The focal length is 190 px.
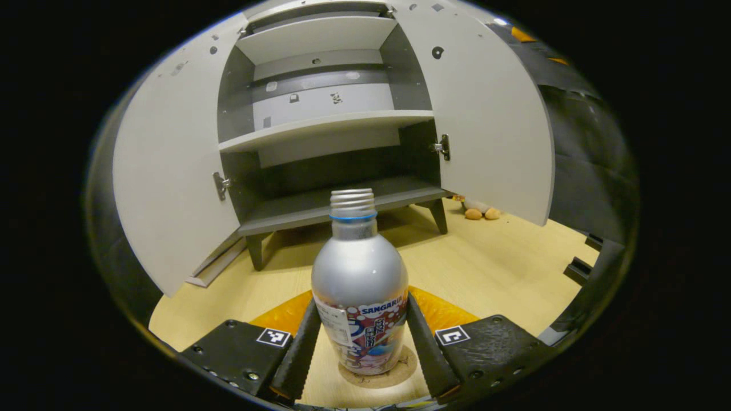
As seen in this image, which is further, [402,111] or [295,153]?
[295,153]

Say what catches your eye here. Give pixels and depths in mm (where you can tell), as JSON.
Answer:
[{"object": "cabinet", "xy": [332, 123], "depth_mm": 285}, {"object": "silver bottle", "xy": [359, 286], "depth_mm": 83}, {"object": "round cork coaster", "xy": [402, 370]}]

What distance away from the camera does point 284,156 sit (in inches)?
19.25

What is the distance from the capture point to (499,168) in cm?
20.4

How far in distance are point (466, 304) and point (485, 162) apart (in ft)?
0.810

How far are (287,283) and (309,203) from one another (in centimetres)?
20.1

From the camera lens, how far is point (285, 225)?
1.001 feet

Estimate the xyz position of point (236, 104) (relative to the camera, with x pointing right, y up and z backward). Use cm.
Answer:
(-34.3, 31.7, -31.9)

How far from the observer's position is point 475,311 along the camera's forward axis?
0.621 ft

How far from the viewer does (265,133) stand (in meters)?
0.259

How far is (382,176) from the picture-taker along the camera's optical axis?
546mm

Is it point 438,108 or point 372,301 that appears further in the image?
point 438,108

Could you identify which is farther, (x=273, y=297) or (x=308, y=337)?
(x=273, y=297)

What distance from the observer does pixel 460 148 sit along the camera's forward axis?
277mm

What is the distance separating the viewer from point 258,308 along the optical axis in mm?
242

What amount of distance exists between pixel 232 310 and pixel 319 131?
46.3 centimetres

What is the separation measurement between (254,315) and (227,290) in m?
0.126

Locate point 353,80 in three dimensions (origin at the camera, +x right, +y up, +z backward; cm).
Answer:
(-3.9, 50.1, -47.9)
